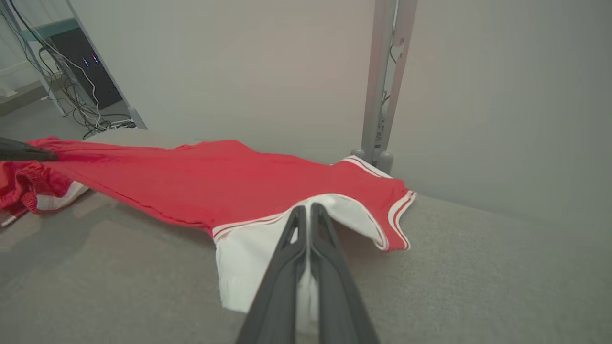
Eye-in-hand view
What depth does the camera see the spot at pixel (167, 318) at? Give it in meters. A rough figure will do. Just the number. 0.25
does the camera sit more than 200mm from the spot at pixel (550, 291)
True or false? True
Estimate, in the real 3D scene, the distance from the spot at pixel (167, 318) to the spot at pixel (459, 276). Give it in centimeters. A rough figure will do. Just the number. 33
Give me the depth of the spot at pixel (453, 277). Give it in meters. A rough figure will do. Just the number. 0.27
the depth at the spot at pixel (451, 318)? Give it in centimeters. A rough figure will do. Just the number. 24
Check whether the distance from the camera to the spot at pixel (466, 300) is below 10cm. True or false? False
